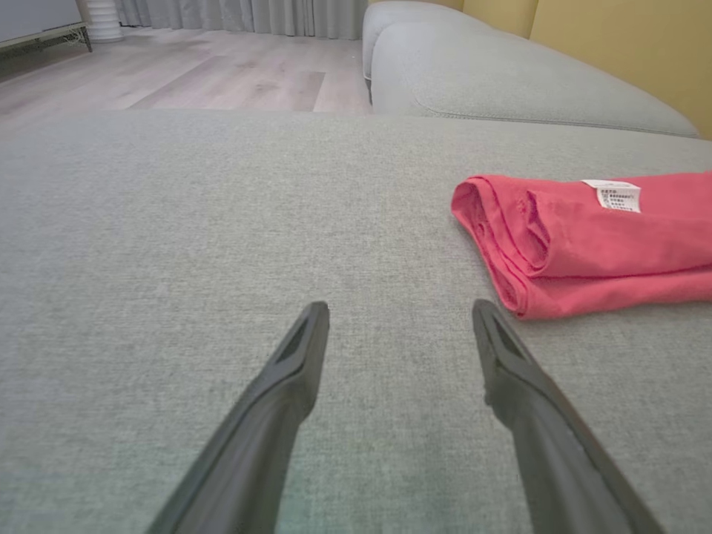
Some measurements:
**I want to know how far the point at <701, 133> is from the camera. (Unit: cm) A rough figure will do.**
63 cm

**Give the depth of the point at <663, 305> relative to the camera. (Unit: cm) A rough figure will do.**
16 cm

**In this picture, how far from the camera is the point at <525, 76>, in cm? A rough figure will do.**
65 cm

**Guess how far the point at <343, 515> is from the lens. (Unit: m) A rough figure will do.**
0.11 m

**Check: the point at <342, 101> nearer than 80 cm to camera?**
Nope

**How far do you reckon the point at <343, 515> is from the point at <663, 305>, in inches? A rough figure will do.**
7 in

